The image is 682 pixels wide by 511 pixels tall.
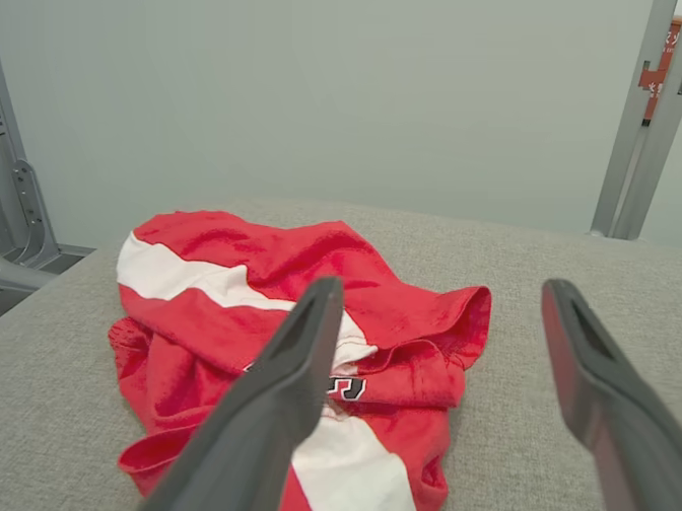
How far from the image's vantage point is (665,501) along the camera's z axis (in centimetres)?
5.7

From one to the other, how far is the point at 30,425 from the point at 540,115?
690 mm

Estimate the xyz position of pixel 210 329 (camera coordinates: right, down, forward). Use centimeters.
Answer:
(-6.8, 4.0, 28.0)

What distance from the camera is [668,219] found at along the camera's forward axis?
2.347 ft

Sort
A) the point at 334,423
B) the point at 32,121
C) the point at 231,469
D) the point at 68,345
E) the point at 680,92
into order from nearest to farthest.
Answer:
the point at 231,469 < the point at 334,423 < the point at 68,345 < the point at 680,92 < the point at 32,121

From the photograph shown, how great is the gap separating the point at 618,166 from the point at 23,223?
1057 mm

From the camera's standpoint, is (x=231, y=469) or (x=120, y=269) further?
(x=120, y=269)

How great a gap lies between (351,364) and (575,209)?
63.4 cm

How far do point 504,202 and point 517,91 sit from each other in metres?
0.174

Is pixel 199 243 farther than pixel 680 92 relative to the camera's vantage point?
No

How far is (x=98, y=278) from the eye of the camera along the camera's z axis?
41.0 centimetres

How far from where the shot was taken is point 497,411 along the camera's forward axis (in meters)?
0.260

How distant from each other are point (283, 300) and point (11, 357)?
0.171m

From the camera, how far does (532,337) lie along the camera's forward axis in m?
0.310

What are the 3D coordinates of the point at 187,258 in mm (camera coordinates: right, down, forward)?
(-104, 2, 365)

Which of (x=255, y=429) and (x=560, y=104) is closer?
(x=255, y=429)

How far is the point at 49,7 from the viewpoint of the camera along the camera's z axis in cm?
82.6

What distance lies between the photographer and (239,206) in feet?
1.718

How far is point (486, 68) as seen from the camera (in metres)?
0.698

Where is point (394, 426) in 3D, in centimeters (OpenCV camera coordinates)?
(2.5, 7.9, 22.8)

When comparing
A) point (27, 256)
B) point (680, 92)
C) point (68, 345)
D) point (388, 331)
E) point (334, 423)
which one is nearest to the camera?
point (334, 423)

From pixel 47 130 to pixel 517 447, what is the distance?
96.1 cm

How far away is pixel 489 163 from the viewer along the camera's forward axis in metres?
0.761
